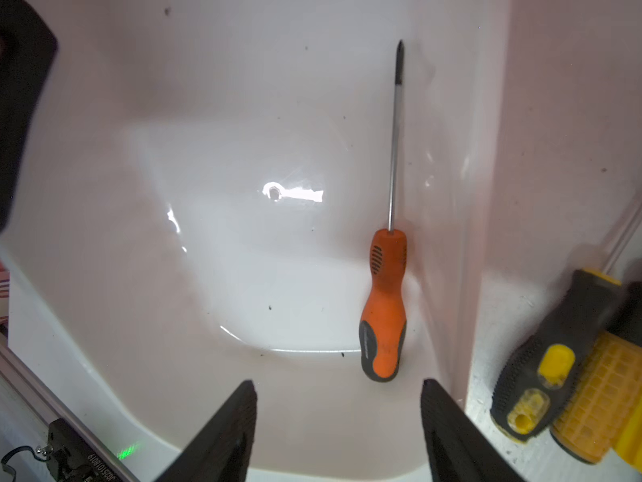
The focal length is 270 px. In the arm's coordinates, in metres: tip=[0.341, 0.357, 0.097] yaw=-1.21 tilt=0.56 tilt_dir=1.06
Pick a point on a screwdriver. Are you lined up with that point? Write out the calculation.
Screwdriver: at (382, 320)
Spot straight below the gripper: (383, 338)
Error right in the image ≈ -0.001 m
Error up in the image ≈ 0.010 m
Image right, in the arm's axes = (cos(yaw), sin(yaw)) = (cos(-1.21), sin(-1.21)) = (0.353, -0.936)
Image up, in the arm's axes = (-sin(yaw), cos(yaw)) = (0.936, 0.353)
Move = error right * image right + error up * image up = -0.001 * (0.353, -0.936) + 0.010 * (0.936, 0.353) = (0.009, 0.004) m
New position = tip + move = (0.341, 0.357) + (0.009, 0.004) = (0.350, 0.361) m
Distance to move = sqrt(0.009^2 + 0.004^2) = 0.010 m
Lined up (within 0.02 m)? 0.010 < 0.02, so yes
